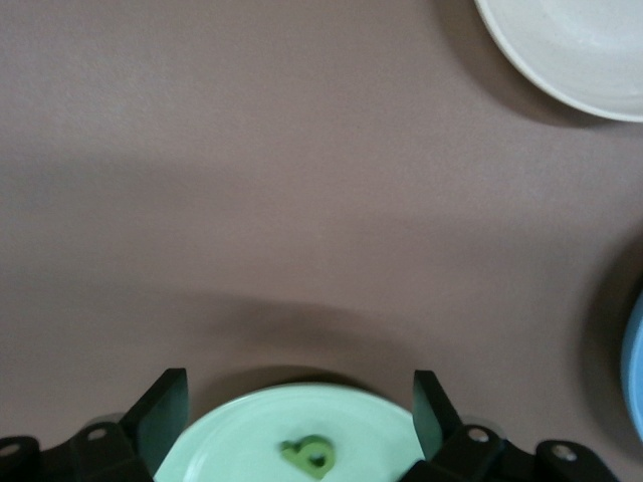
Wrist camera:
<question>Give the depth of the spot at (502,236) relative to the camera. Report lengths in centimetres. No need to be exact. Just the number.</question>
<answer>23</answer>
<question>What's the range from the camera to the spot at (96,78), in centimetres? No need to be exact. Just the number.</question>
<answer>21</answer>
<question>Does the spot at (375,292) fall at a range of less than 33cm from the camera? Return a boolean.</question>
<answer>true</answer>
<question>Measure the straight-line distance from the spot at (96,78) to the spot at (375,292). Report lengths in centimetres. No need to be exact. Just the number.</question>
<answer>20</answer>
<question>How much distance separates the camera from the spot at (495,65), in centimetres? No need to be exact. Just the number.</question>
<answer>21</answer>
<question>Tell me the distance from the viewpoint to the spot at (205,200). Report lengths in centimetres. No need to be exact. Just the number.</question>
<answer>22</answer>
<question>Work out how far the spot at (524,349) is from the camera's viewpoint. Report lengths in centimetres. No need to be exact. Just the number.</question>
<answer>24</answer>
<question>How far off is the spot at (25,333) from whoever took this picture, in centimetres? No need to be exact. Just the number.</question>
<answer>24</answer>
